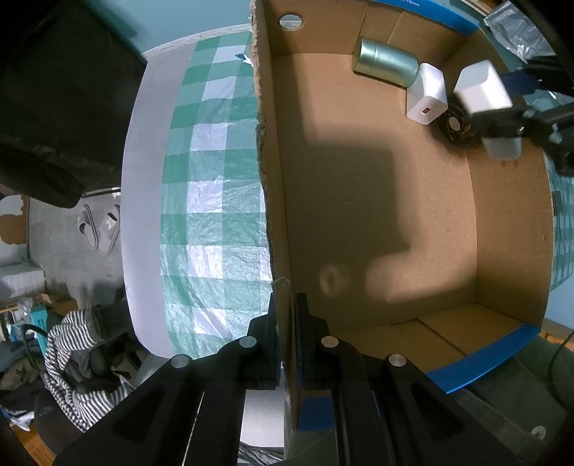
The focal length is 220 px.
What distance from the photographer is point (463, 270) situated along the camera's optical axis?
0.18 metres

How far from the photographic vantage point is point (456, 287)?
182 mm

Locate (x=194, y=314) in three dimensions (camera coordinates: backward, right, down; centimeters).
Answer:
(-19.2, -8.7, 7.0)

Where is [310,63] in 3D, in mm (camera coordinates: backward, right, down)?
(-175, 26, -188)

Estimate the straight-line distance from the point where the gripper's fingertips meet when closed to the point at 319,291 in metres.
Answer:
0.06

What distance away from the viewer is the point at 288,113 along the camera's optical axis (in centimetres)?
18.0

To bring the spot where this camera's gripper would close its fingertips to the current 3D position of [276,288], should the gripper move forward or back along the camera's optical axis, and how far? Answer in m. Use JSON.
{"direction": "back", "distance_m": 0.041}

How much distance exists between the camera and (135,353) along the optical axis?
0.79m

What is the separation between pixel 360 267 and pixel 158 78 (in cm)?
31.8

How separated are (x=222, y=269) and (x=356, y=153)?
0.16 metres

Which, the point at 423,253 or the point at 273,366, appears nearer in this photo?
the point at 273,366

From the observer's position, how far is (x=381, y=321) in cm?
18.6

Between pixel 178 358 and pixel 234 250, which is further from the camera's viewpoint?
pixel 234 250

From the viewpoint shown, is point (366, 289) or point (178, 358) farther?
point (366, 289)

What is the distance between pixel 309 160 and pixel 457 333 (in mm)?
204

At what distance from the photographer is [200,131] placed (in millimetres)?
184

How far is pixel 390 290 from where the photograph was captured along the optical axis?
184 millimetres

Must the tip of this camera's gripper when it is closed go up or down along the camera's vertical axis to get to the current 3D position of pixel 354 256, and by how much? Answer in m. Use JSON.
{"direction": "up", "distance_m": 0.022}

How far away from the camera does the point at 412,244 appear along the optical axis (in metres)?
0.18

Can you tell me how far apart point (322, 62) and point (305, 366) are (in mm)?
260

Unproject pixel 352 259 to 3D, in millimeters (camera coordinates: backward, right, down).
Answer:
(-184, 58, 16)

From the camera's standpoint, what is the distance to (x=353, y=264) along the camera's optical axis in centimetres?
18.5

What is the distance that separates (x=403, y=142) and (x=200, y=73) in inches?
9.07

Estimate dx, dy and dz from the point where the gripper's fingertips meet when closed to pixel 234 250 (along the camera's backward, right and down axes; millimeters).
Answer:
(-57, -43, -27)

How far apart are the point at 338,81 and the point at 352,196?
0.12m
